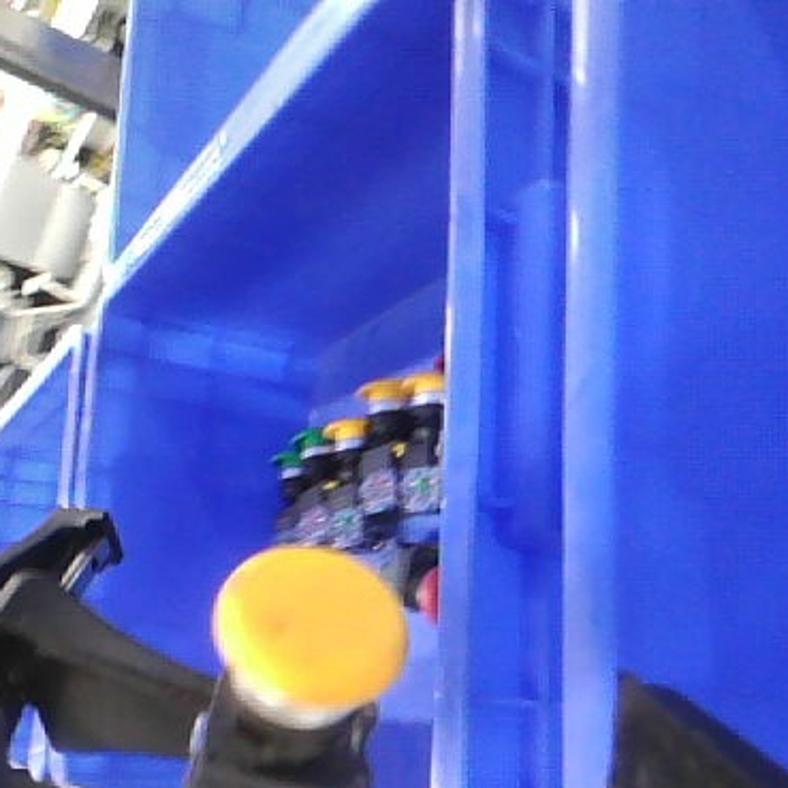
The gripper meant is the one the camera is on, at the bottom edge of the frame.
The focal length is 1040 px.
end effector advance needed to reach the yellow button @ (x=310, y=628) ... 6.9 centimetres
